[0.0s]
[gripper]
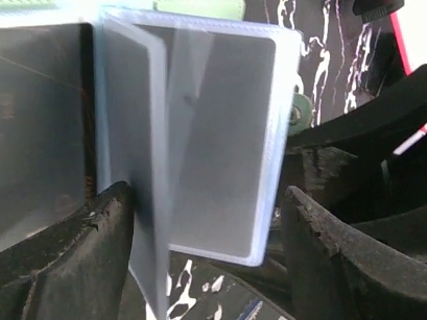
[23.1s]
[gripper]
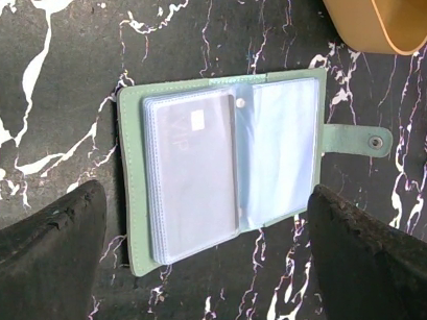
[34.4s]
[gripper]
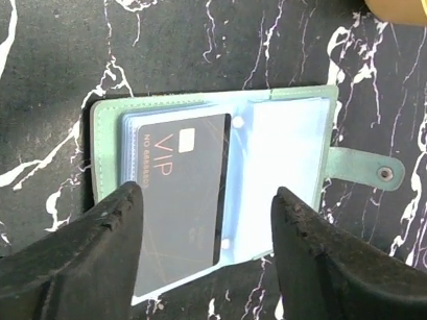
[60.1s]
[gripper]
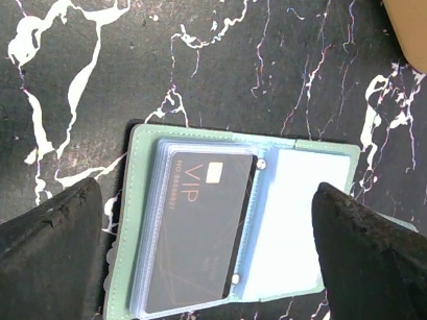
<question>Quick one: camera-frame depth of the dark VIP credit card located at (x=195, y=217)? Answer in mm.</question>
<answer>231 mm.</answer>
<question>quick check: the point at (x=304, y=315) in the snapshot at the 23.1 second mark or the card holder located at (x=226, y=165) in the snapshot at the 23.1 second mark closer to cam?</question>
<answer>The card holder located at (x=226, y=165) in the snapshot at the 23.1 second mark.</answer>
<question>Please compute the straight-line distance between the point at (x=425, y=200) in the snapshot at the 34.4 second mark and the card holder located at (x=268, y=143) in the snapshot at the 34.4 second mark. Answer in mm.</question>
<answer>238 mm.</answer>
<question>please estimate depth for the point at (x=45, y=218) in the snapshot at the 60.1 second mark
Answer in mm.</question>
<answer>109 mm.</answer>
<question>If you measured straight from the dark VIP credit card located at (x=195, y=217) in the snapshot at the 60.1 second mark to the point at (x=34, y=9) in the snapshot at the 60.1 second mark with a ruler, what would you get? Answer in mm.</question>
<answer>122 mm.</answer>
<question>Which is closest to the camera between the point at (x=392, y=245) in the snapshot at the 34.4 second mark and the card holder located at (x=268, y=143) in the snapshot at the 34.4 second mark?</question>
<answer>The card holder located at (x=268, y=143) in the snapshot at the 34.4 second mark.</answer>
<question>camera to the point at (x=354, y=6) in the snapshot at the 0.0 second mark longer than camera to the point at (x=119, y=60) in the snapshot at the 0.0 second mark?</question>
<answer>Yes.</answer>
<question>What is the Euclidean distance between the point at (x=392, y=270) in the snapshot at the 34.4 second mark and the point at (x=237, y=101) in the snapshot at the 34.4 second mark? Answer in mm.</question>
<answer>157 mm.</answer>
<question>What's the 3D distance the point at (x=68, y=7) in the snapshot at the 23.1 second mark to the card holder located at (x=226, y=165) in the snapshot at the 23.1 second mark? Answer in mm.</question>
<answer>123 mm.</answer>
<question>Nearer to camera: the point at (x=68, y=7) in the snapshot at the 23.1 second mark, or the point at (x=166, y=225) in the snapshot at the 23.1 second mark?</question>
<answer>The point at (x=68, y=7) in the snapshot at the 23.1 second mark.</answer>
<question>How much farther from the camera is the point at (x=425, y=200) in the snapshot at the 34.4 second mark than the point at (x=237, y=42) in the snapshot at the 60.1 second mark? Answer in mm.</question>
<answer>183 mm.</answer>
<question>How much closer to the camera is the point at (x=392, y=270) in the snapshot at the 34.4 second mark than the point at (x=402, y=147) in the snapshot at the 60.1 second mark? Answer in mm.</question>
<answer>248 mm.</answer>
